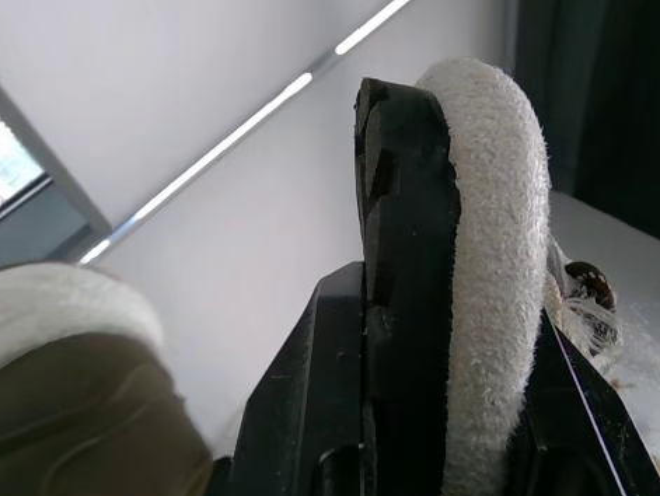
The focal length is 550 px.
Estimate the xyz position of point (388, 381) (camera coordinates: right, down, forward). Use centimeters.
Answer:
(0.7, 1.5, 6.3)

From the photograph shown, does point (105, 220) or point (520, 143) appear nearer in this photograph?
point (520, 143)

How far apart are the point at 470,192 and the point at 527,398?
0.97 inches

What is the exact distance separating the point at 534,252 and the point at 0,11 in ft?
3.204

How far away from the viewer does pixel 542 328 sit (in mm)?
72

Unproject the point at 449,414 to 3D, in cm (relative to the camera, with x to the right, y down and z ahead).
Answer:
(1.3, 1.9, 6.1)

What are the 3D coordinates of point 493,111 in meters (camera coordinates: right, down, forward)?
(0.021, -0.018, 0.070)

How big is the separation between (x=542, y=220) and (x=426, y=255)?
14mm

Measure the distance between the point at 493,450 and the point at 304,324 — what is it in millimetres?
29

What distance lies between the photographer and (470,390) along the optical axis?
61 millimetres

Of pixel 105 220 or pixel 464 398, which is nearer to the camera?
pixel 464 398

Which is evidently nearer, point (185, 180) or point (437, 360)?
point (437, 360)

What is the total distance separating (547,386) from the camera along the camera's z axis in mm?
63

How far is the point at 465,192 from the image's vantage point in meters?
0.066

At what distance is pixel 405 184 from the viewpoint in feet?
0.228

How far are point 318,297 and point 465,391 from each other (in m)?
0.026

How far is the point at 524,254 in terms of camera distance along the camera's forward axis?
6.2 centimetres

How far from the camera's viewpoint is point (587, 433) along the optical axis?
0.057 m

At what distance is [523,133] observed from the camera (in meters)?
0.067

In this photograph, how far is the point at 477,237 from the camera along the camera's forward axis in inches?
2.48

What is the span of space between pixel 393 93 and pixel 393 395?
0.043 meters
